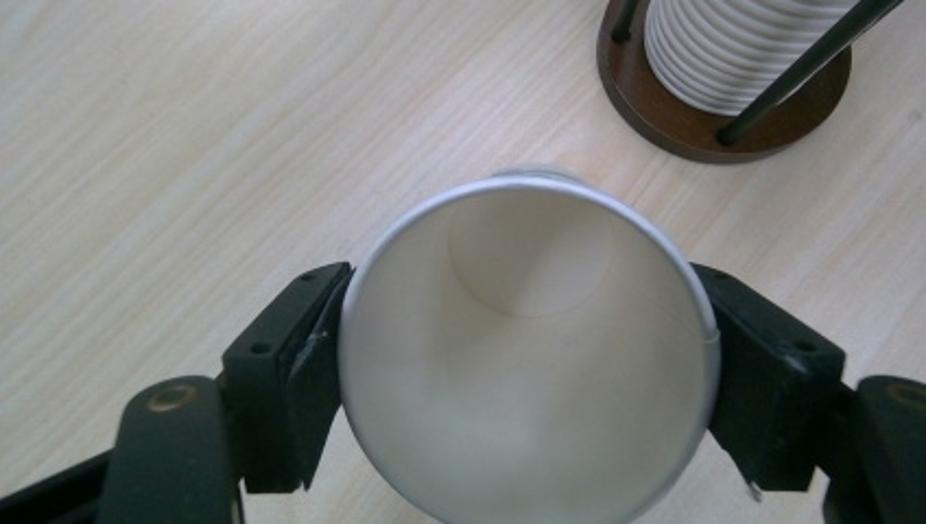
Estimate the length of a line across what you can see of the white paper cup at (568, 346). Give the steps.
Real span ≈ 6.4 cm
Edges: (339, 346), (717, 346)
Apparent span = 717 - 339 = 378 px
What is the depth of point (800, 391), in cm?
6.4
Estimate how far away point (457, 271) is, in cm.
15.5
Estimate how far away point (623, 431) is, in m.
0.090
